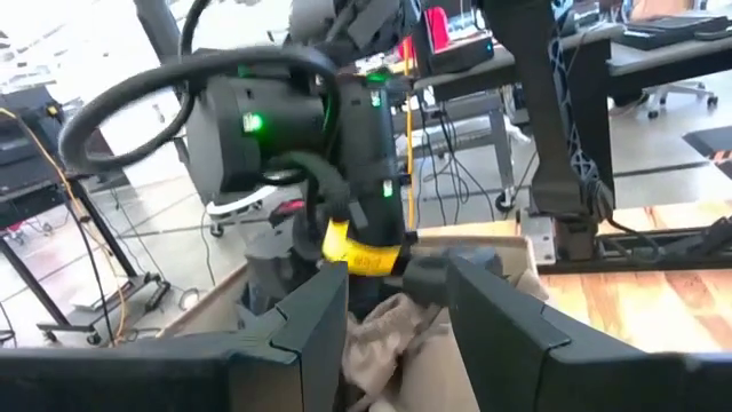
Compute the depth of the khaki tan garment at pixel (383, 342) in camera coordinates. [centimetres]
about 23.7 centimetres

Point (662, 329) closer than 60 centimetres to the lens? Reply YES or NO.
YES

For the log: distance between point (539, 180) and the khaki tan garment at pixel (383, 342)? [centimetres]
about 36.6 centimetres

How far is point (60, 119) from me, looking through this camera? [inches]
about 86.4 inches

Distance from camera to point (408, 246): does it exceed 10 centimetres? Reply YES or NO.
YES

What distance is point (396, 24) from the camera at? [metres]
about 0.227 metres

